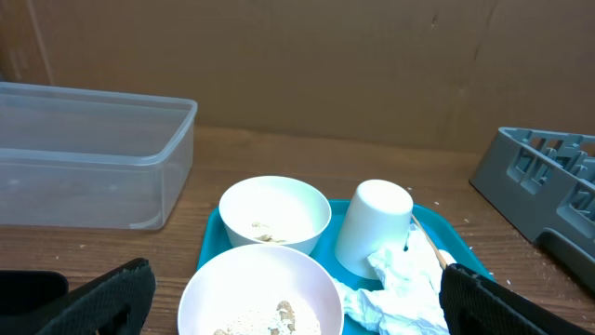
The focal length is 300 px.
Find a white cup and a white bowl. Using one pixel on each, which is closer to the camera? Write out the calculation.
White cup: pixel (376, 222), depth ≈ 28.5 cm
White bowl: pixel (258, 274), depth ≈ 25.6 cm
Depths: 25.6 < 28.5
Closer: white bowl
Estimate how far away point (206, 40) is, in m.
0.532
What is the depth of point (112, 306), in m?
0.075
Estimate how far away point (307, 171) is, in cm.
49.7
